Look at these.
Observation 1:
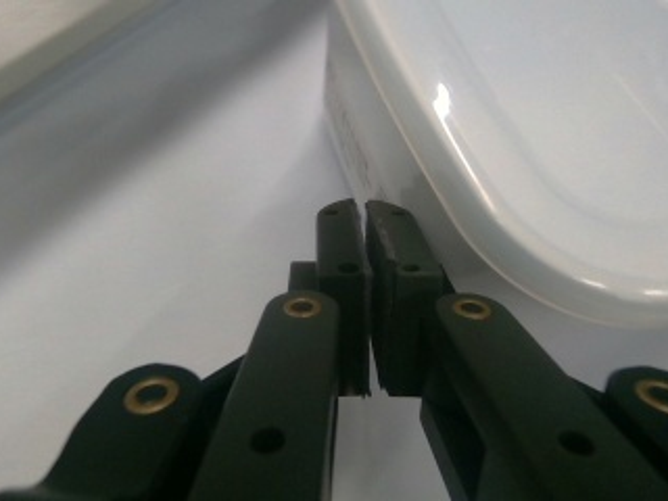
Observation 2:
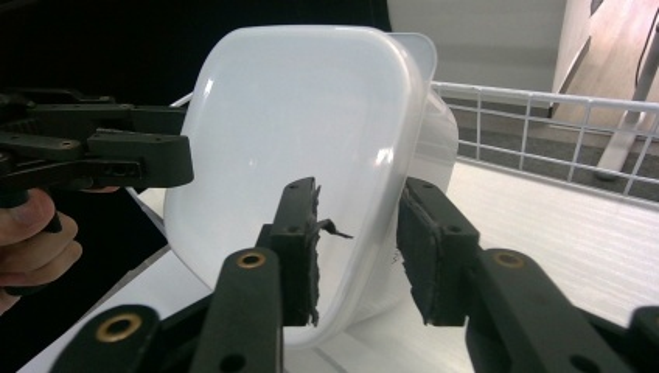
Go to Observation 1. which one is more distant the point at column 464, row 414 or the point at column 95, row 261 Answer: point at column 95, row 261
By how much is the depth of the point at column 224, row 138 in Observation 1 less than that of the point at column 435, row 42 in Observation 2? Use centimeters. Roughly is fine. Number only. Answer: 149
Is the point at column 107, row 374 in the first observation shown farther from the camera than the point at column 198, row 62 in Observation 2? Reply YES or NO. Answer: NO
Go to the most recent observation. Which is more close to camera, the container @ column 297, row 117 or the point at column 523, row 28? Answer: container @ column 297, row 117
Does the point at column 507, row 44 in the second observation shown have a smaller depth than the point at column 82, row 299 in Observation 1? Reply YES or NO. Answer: NO
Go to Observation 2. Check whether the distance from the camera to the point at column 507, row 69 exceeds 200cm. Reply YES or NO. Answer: NO
